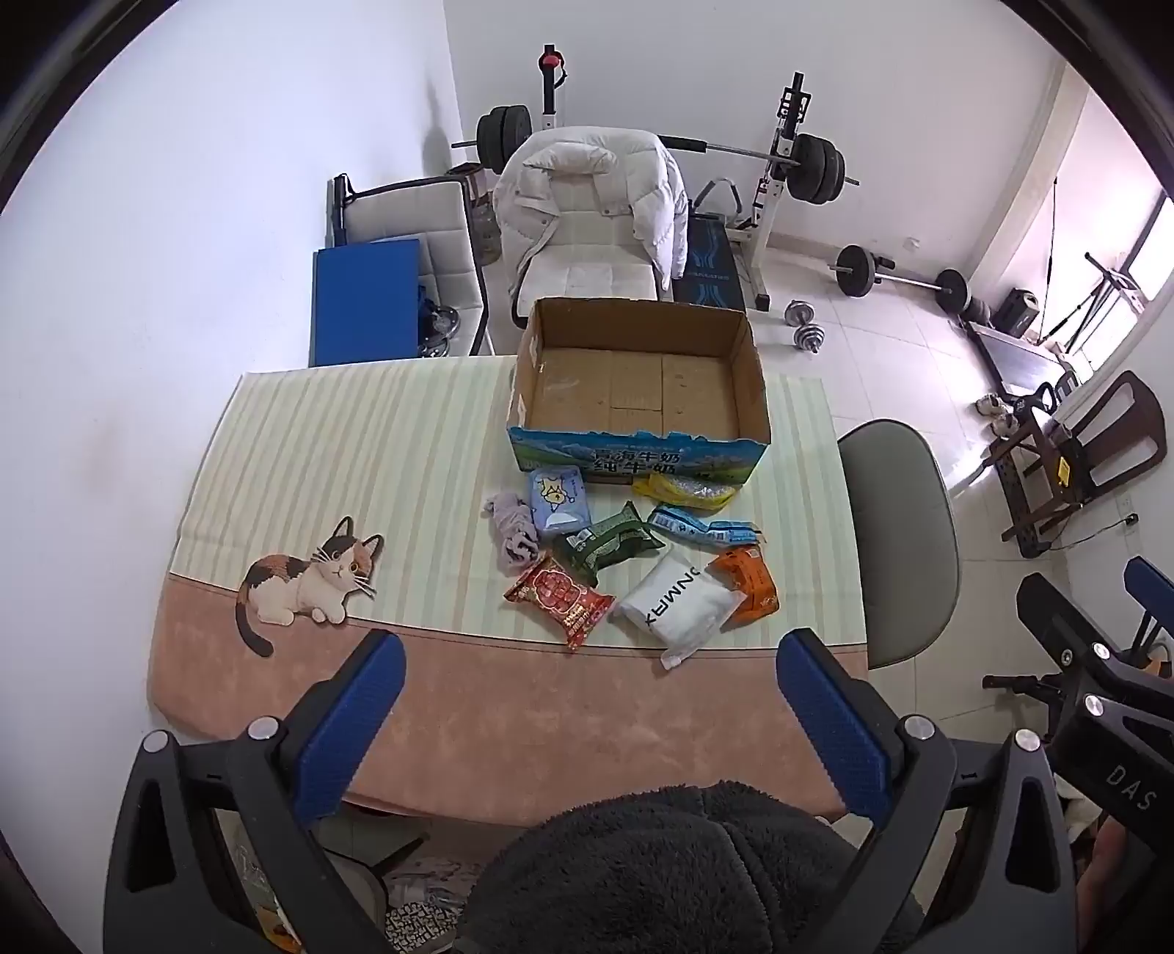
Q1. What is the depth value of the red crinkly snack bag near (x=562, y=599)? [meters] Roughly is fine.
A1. 0.55 meters.

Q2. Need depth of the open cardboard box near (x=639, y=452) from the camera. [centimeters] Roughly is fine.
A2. 56 centimeters.

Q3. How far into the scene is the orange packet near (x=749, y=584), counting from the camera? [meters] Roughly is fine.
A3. 0.55 meters.

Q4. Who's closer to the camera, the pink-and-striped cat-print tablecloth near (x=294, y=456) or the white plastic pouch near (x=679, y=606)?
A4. The white plastic pouch.

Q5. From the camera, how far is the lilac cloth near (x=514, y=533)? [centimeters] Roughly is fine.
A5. 59 centimeters.

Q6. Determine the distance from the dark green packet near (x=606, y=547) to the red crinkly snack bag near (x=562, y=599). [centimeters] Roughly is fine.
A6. 9 centimeters.

